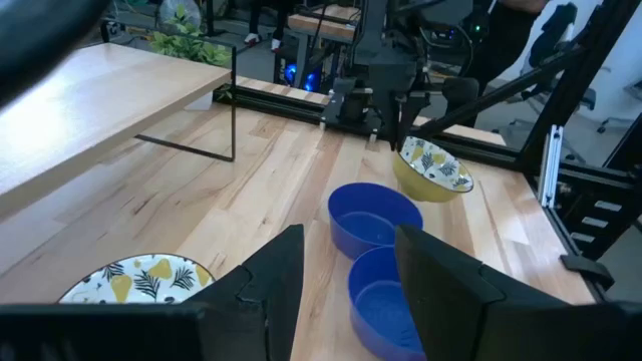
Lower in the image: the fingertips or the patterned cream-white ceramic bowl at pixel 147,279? the patterned cream-white ceramic bowl at pixel 147,279
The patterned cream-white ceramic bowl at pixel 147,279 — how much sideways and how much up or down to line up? 168 millimeters to the left and 125 millimeters down
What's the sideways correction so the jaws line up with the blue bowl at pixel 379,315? 48 millimeters to the right
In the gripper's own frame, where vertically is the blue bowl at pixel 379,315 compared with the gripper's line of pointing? 189 millimeters down
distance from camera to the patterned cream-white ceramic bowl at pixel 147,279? about 290 millimeters
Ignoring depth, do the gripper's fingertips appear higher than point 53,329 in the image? yes
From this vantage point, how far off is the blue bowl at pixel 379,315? about 337 millimeters
